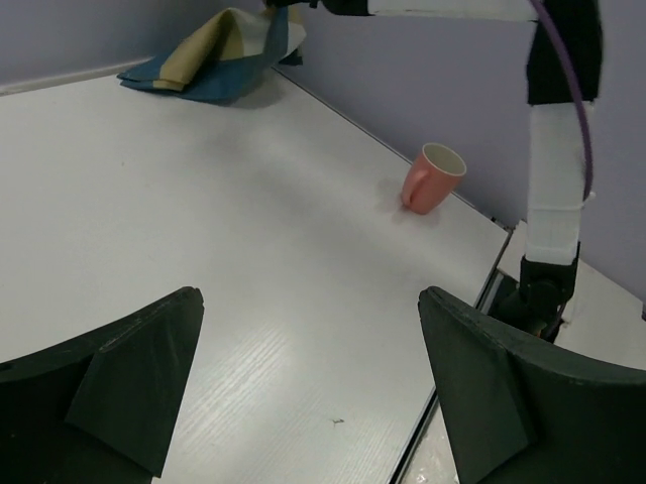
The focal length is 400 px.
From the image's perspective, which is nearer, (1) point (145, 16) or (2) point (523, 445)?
(2) point (523, 445)

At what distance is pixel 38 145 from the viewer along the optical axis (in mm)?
505

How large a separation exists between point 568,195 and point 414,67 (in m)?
0.459

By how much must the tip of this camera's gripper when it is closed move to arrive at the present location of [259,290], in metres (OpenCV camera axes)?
(-0.074, 0.036, 0.330)

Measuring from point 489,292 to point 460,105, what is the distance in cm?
37.3

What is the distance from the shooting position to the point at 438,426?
445 millimetres

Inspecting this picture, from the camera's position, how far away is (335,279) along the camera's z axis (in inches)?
20.98

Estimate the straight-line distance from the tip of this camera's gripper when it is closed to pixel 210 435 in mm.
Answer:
280

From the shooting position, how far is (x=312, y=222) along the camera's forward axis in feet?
1.935

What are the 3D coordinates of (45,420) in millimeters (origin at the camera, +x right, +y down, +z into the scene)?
(-48, 30, 67)

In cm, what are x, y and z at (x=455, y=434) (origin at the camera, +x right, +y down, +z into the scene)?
(3.7, 5.3, 11.1)

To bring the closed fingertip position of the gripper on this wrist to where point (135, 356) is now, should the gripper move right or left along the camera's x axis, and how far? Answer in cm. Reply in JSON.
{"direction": "left", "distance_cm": 4.2}

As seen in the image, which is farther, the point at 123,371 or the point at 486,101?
the point at 486,101

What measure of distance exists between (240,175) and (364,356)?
1.065 ft

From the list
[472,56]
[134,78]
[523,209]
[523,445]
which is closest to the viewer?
[523,445]

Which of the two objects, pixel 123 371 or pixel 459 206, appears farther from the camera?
pixel 459 206

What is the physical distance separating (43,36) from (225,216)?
0.386 meters

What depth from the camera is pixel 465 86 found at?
73.7cm

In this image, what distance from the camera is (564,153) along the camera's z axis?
0.416 metres

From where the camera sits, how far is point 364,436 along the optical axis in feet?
1.342

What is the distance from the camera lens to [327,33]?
83.5 centimetres

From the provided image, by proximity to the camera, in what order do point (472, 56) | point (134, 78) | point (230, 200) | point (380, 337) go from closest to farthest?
point (380, 337), point (230, 200), point (134, 78), point (472, 56)

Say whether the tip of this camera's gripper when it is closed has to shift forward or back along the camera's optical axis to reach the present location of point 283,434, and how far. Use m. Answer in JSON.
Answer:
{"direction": "forward", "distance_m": 0.233}

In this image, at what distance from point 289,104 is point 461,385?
2.513 feet

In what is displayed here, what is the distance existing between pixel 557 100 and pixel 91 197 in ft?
1.751

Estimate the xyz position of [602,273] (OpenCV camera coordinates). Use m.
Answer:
(0.543, 0.051, 0.768)

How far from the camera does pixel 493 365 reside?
0.085 metres
